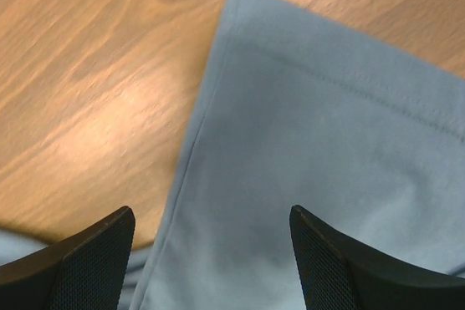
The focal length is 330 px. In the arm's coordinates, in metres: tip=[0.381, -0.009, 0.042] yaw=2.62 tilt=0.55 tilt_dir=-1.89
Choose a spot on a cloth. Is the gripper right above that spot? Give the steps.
Cloth: pixel (316, 116)
Spot straight below the gripper: (217, 191)
Gap right in the picture ≈ 0.048 m
Gap up in the picture ≈ 0.040 m
Picture right, in the arm's axes = (cos(yaw), sin(yaw)) = (cos(2.62), sin(2.62)) = (-0.867, 0.498)
Picture up, in the arm's axes = (-sin(yaw), cos(yaw)) = (-0.498, -0.867)
Move = gap right × picture right + gap up × picture up = 0.048 × (-0.867, 0.498) + 0.040 × (-0.498, -0.867) = (-0.062, -0.011) m
Goal = tip + move = (0.381, -0.009) + (-0.062, -0.011) = (0.319, -0.020) m
Distance to move = √((-0.062)² + (-0.011)²) = 0.063 m
Lined up (within 0.02 m)? 0.063 ≥ 0.02, so no
